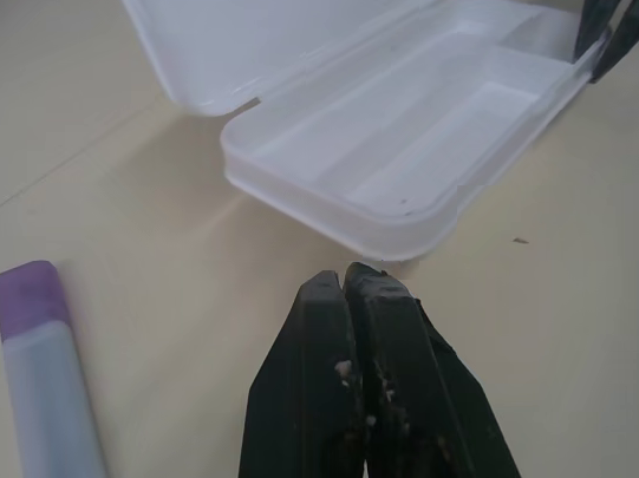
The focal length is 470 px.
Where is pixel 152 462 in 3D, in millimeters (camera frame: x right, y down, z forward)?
(-63, 85, 174)

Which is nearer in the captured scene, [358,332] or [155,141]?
[358,332]

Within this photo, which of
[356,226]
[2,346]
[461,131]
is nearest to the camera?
[356,226]

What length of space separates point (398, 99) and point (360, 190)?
70 millimetres

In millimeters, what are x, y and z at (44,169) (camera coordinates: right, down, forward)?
(-158, -40, 261)

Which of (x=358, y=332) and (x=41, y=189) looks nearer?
(x=358, y=332)

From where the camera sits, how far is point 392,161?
0.225 meters

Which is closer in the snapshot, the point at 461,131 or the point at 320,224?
the point at 320,224

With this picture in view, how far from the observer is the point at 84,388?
18.6cm

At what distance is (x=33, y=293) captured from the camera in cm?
19.8

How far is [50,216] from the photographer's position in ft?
0.792

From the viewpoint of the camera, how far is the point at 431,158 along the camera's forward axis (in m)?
0.228

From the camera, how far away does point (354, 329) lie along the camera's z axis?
0.247ft

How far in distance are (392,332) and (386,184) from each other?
154 mm

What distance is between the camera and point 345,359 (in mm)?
64

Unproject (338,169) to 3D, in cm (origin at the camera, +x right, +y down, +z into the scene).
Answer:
(0.8, -3.2, 21.6)

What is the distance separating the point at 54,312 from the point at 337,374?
17.8 cm

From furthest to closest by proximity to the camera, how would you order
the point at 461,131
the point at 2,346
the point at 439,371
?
the point at 461,131 > the point at 2,346 > the point at 439,371

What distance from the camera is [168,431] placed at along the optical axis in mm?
180

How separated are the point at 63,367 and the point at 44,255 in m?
0.071

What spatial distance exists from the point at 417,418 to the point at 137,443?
0.157 meters

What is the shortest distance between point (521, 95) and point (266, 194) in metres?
0.173

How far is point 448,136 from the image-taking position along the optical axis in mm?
240
